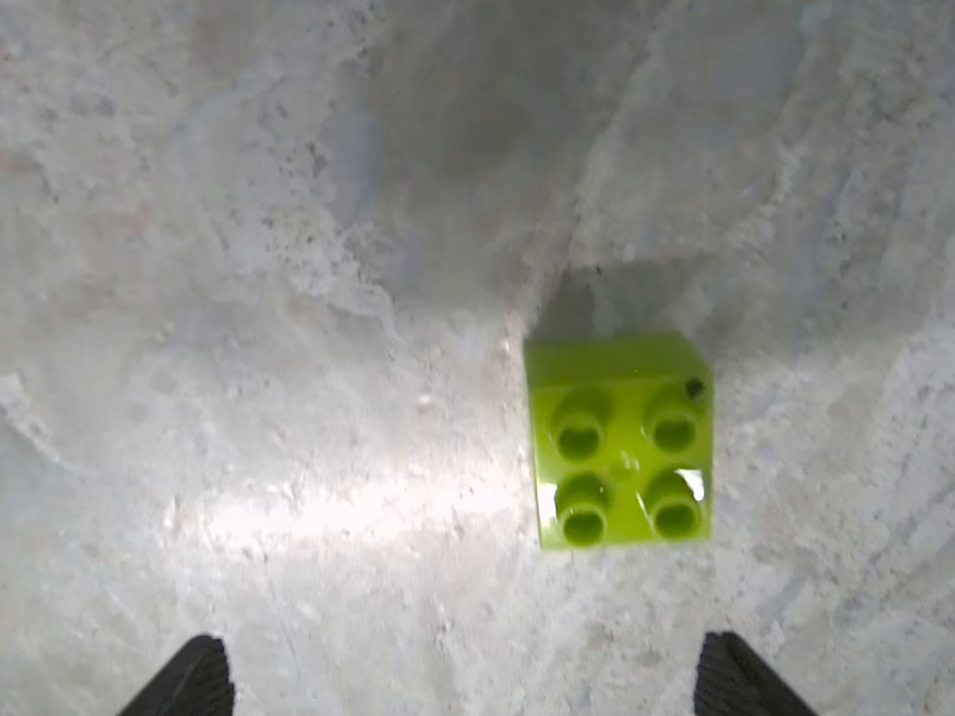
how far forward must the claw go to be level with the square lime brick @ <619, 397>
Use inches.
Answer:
About 1.1in, forward only.
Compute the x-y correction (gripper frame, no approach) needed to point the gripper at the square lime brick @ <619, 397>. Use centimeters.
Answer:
It's 2.8cm to the right and 2.7cm up in the gripper's frame.
